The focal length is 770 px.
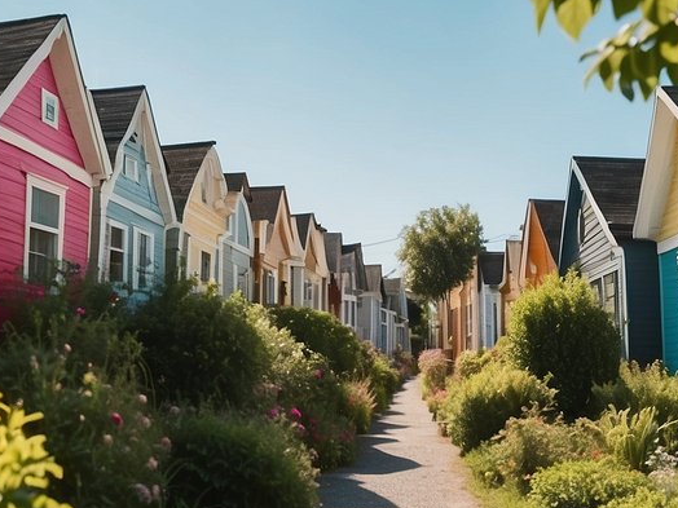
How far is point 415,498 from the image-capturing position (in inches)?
402

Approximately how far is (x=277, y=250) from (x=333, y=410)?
18.5m

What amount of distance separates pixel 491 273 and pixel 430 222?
4.45 m

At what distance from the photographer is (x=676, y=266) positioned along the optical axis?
1655cm

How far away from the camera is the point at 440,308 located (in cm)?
5218

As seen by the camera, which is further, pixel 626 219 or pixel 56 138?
pixel 626 219

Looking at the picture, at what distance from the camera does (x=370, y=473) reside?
12171mm

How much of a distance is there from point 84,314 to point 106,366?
2.12m

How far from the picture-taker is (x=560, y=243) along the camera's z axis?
23.4 metres

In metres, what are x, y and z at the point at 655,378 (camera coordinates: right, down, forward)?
(5.06, 2.04, 13.15)

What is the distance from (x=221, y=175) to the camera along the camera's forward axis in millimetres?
24813

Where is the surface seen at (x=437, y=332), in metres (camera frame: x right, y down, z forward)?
(7.01, 5.87, 57.62)

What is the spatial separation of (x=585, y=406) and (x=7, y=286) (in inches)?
389

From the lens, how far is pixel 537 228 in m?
26.3

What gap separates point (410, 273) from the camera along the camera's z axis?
149ft

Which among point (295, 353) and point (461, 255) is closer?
point (295, 353)

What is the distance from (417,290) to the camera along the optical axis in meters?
45.6

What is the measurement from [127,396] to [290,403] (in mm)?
6296

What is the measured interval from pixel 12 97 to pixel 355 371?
518 inches

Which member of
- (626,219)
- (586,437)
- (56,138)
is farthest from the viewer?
(626,219)

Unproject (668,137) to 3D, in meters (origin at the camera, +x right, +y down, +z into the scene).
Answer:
(6.55, -2.34, 16.44)

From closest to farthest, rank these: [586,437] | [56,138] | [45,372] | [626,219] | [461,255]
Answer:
[45,372], [586,437], [56,138], [626,219], [461,255]

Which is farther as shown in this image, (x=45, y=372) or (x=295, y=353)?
(x=295, y=353)
